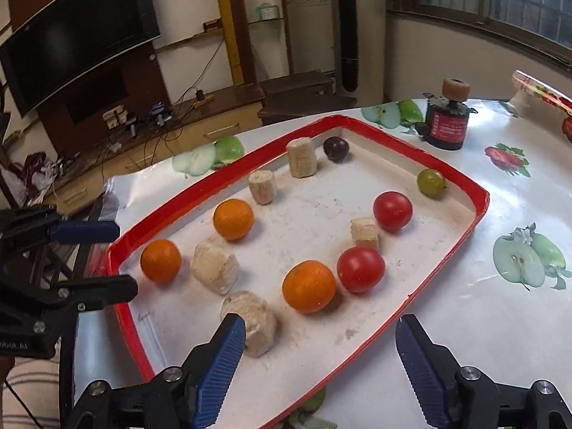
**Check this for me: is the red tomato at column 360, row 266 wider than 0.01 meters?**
Yes

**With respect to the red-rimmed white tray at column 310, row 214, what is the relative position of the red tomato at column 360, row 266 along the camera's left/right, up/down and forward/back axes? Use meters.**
Right: 0.035 meters, down: 0.041 meters and back: 0.067 meters

